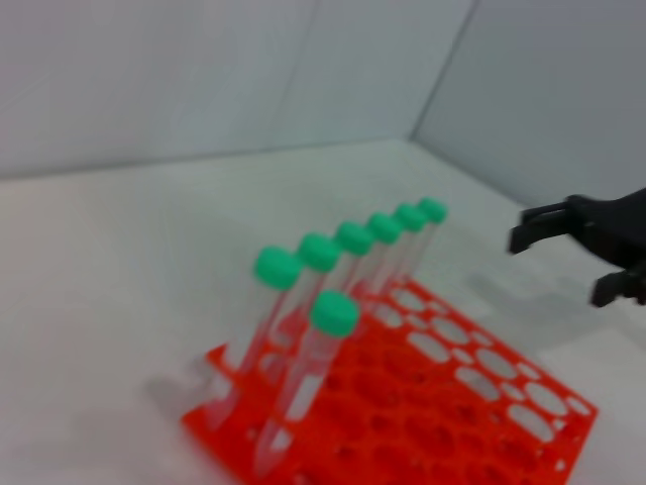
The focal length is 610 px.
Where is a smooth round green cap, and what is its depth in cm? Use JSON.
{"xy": [277, 268], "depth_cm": 26.2}
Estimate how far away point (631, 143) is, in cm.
84.2
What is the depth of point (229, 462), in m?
0.301
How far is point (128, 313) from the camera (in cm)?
37.6
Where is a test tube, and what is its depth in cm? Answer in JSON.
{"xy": [335, 312], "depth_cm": 25.0}
